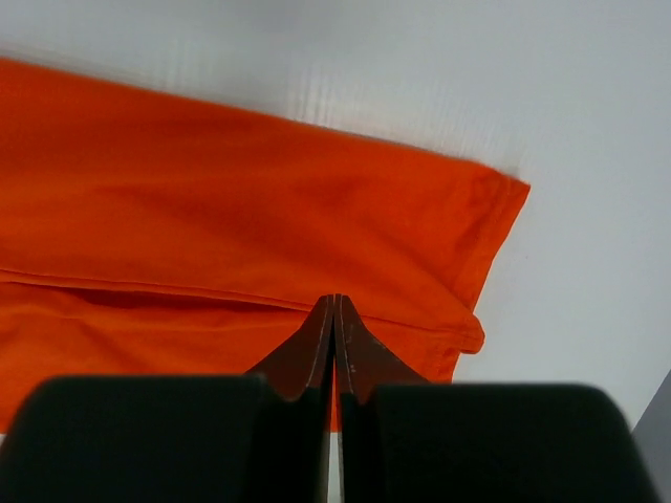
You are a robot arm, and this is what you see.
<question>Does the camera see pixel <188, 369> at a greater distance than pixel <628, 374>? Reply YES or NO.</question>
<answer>NO.</answer>
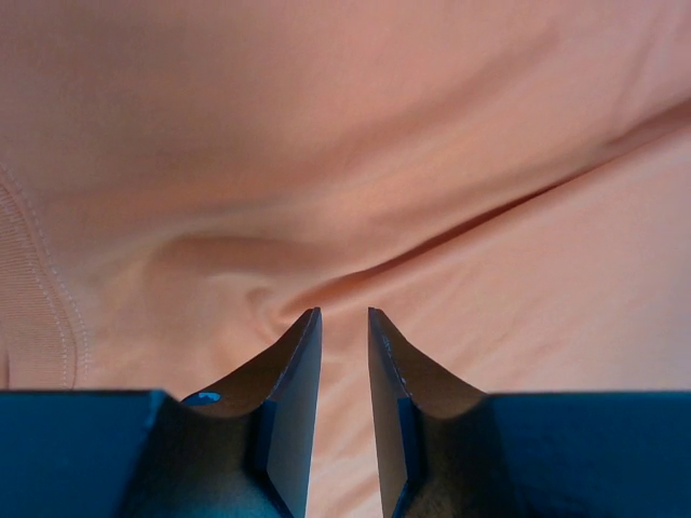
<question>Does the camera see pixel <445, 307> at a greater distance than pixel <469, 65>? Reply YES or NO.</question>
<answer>YES.</answer>
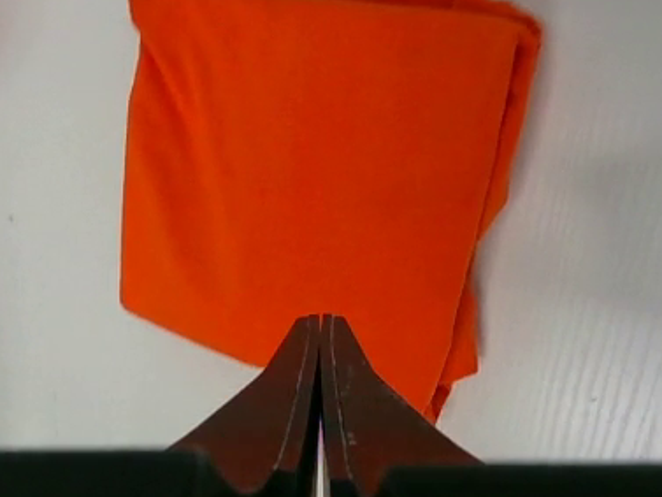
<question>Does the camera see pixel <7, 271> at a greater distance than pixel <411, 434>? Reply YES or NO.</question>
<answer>YES.</answer>
